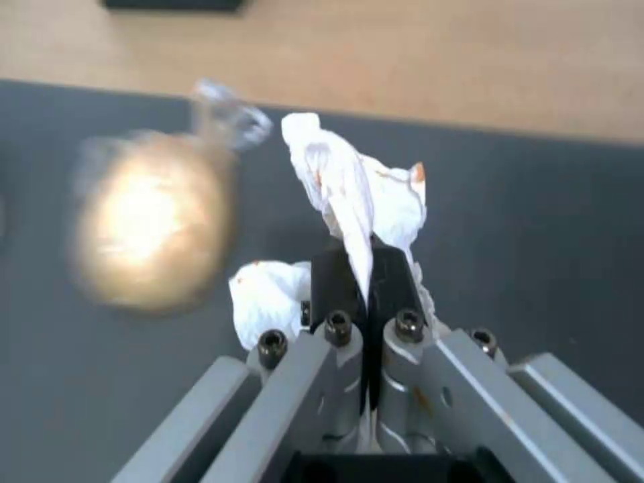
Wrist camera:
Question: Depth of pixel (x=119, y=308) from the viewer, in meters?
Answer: ~0.166 m

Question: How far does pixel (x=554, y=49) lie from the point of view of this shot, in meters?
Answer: ~0.268 m

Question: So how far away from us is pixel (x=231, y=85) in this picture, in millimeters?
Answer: ~269 mm

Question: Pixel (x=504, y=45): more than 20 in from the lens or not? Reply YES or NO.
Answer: NO

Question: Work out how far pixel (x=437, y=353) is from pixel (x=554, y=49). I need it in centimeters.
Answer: ~28.8 cm

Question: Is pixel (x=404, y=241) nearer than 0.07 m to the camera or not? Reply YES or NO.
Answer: NO

